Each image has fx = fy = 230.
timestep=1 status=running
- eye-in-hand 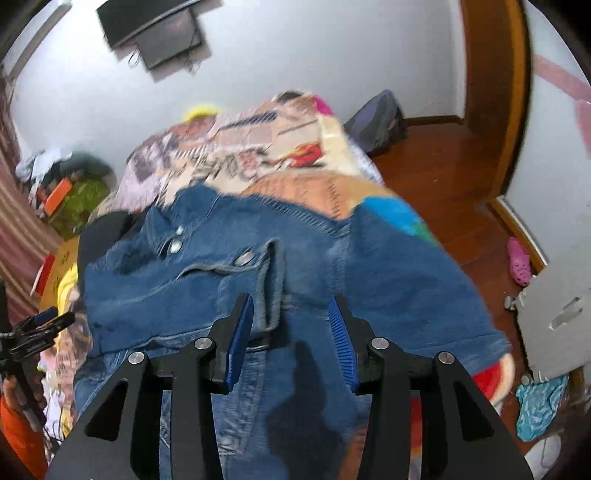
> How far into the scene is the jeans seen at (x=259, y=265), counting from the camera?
192 millimetres from the camera.
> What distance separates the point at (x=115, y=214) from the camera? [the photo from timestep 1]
482 millimetres from the camera.
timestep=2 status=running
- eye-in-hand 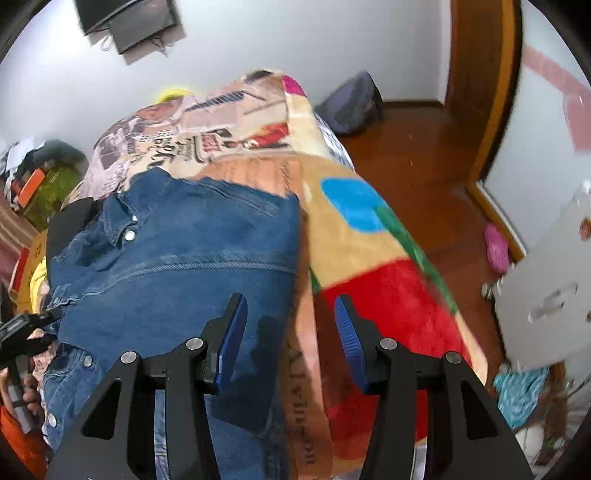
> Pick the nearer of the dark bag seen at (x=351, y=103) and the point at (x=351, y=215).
Going with the point at (x=351, y=215).
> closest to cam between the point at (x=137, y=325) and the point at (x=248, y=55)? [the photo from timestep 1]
Pretty sure it's the point at (x=137, y=325).
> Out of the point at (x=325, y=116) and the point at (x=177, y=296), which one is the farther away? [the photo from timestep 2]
I think the point at (x=325, y=116).
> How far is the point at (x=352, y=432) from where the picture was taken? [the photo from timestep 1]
It's 108 millimetres away.
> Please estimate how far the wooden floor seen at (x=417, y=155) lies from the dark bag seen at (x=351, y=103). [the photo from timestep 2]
Close to 474 millimetres.
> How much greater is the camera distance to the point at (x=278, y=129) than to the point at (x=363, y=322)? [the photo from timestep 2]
The point at (x=278, y=129) is farther by 419 millimetres.
